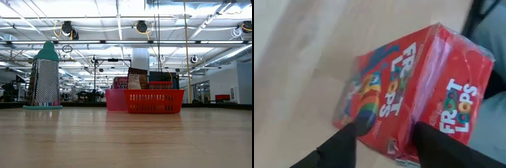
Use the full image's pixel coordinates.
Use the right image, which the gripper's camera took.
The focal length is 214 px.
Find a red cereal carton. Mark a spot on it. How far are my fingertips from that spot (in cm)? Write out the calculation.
Where the fingertips would meet: pixel (384, 129), depth ≈ 11.0 cm
Red cereal carton: pixel (412, 90), depth ≈ 10.3 cm
Ahead = object depth − fingertip depth = 10.3 − 11.0 = -0.7 cm
Right of the fingertips ≈ 1.3 cm
Down from the fingertips ≈ -2.0 cm
Distance = √(ahead² + right² + down²) = √((-0.7)² + 1.3² + (-2.0)²) = 2.5 cm
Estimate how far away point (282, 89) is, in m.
0.187
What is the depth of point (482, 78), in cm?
11.2
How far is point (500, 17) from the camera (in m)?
0.243
